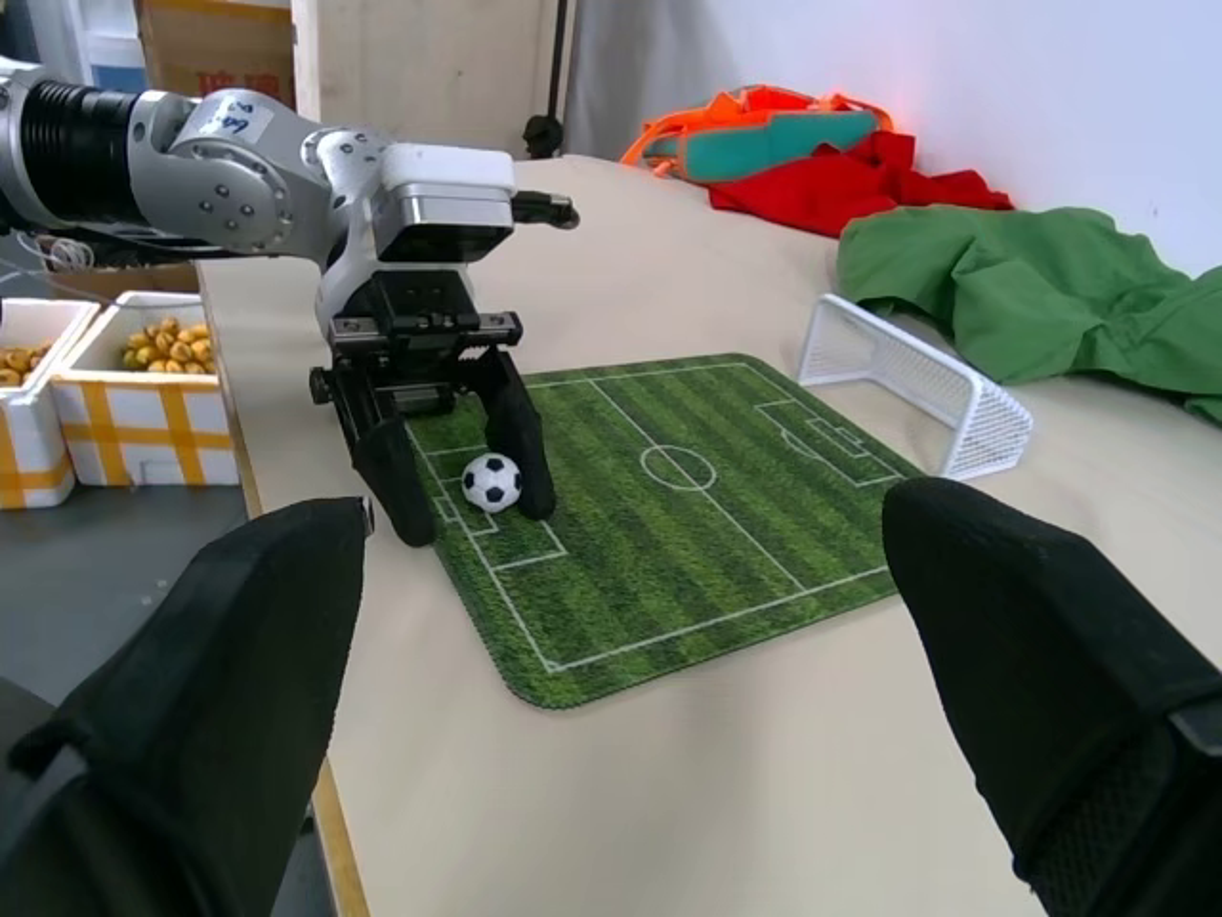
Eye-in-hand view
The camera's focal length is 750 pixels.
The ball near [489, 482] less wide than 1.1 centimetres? No
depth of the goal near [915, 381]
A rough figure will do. 0.43 metres
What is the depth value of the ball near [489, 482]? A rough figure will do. 0.29 metres
